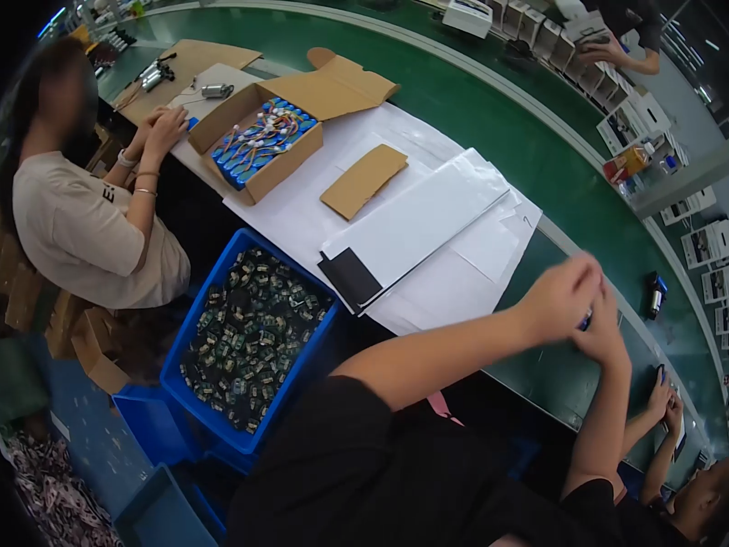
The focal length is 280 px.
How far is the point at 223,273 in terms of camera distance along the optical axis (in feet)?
1.790

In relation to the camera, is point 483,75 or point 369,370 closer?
point 369,370

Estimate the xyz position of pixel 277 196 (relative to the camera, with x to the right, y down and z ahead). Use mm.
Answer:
(-151, -132, 455)

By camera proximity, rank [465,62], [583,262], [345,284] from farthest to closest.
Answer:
[465,62] → [345,284] → [583,262]

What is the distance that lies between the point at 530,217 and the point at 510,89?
402 mm

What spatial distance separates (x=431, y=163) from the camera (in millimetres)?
487

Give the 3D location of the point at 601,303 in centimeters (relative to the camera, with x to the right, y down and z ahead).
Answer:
(39.3, 4.5, 34.2)

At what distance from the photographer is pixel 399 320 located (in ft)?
1.370

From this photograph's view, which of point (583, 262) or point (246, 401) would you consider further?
point (246, 401)

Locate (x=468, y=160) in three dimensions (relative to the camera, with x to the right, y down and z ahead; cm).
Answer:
(19.5, -21.9, 47.9)

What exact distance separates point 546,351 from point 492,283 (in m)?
0.205

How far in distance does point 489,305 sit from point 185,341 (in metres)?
0.616

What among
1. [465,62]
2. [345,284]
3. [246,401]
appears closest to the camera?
[345,284]

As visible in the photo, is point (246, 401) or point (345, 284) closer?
point (345, 284)

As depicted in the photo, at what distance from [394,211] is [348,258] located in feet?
0.349

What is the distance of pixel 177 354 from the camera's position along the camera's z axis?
19.62 inches

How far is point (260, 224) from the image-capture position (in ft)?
1.449

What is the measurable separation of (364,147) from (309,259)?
23.9 cm

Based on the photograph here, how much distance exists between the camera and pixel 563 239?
46.3cm

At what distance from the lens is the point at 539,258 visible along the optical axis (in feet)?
1.494

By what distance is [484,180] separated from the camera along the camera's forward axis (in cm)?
46.5

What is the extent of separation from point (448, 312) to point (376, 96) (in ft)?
1.499

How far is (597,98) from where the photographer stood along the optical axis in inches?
25.13
